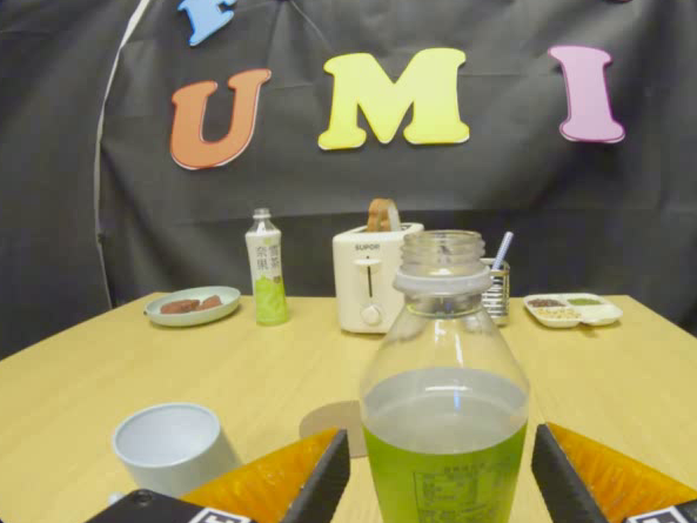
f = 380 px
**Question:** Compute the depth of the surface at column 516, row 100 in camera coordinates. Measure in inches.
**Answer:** 28.1

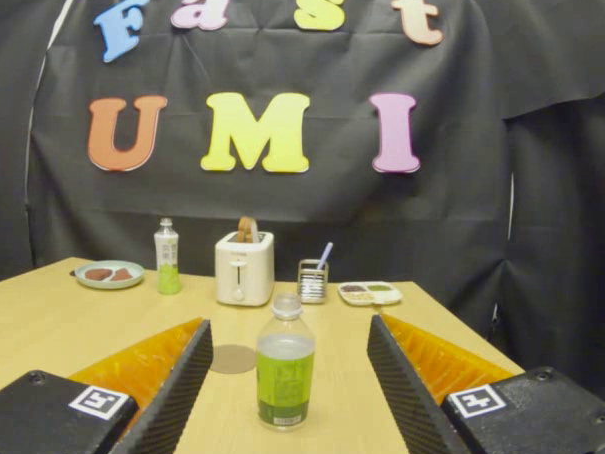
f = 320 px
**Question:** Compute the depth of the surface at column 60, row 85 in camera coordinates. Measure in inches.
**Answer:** 35.6

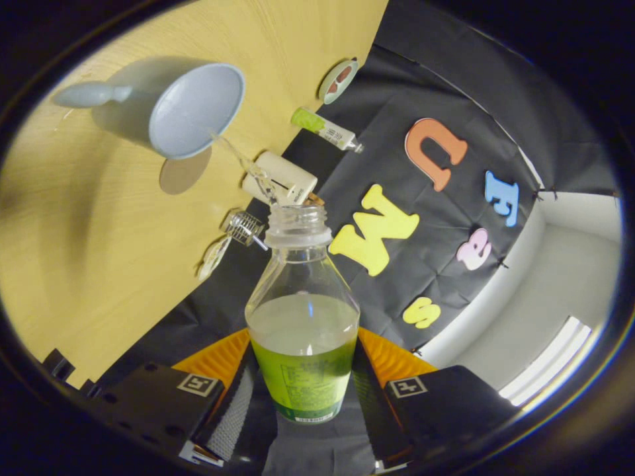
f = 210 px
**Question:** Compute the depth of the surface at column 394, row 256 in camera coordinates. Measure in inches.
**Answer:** 35.7

